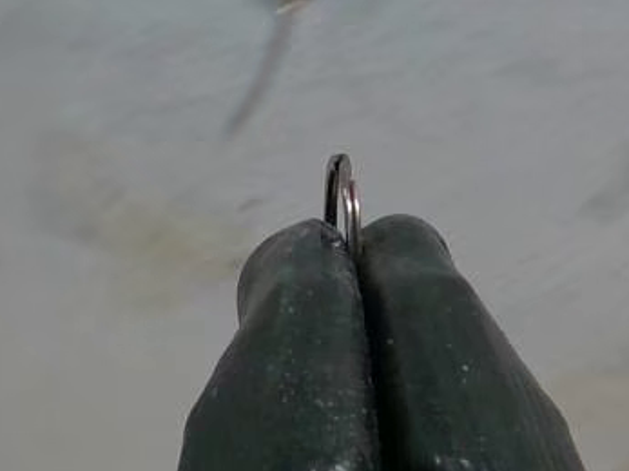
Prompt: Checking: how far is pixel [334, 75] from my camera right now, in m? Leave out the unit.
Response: 0.288

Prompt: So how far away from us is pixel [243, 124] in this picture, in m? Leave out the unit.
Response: 0.307

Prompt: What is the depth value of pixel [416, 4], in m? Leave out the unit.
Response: 0.270

